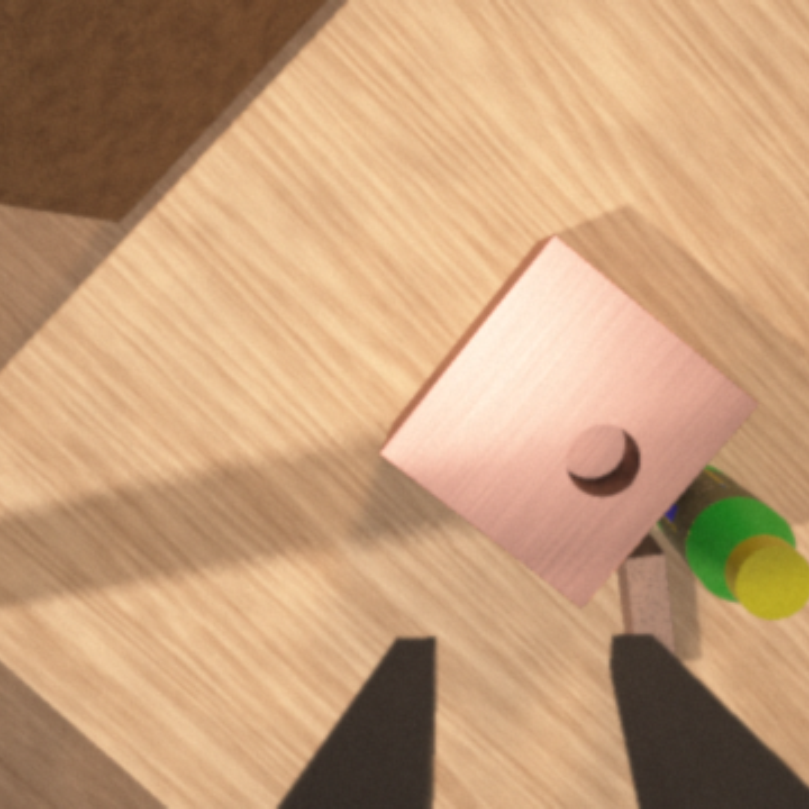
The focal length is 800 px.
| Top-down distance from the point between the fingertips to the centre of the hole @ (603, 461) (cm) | 5.1cm |
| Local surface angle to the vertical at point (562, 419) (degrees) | 90 deg |
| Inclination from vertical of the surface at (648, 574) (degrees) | 90 deg |
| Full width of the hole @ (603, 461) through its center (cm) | 3.1cm |
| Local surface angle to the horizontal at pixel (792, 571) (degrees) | 0 deg |
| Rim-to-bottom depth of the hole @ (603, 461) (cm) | 3.3cm |
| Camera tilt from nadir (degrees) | 10 deg |
